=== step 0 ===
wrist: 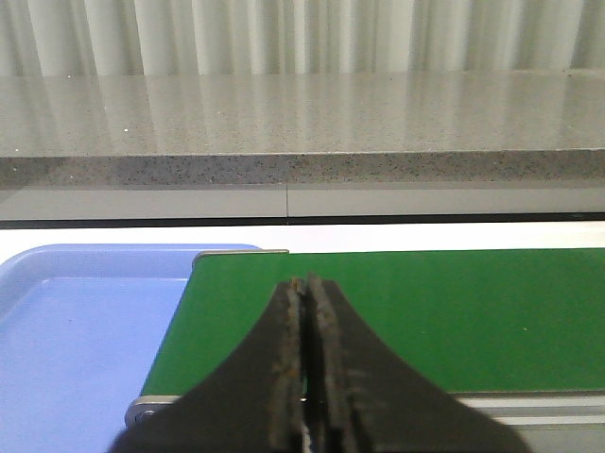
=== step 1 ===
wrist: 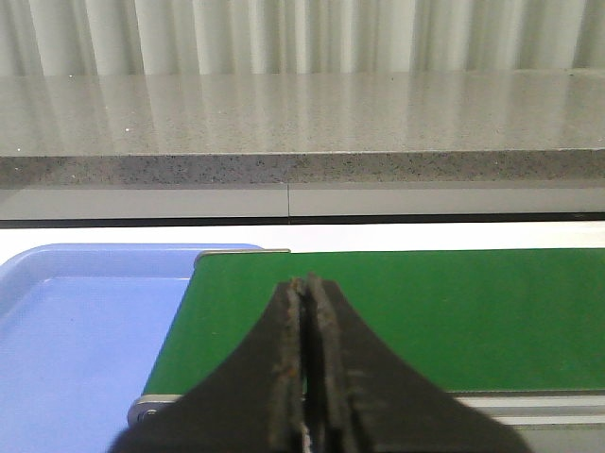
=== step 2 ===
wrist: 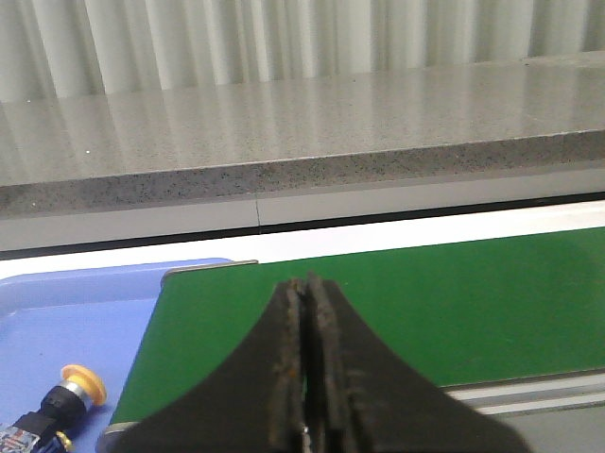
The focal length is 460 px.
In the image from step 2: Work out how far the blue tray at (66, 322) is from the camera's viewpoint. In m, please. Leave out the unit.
0.425
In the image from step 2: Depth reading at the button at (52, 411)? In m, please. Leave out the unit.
0.304
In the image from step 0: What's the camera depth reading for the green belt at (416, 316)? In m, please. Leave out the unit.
0.303
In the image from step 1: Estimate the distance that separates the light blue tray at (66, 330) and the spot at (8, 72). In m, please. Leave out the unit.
0.815
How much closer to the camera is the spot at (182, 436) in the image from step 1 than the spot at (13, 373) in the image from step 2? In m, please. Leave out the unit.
0.324
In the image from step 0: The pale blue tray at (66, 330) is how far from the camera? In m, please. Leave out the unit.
0.391
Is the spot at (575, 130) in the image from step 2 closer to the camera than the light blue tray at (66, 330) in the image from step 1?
nope
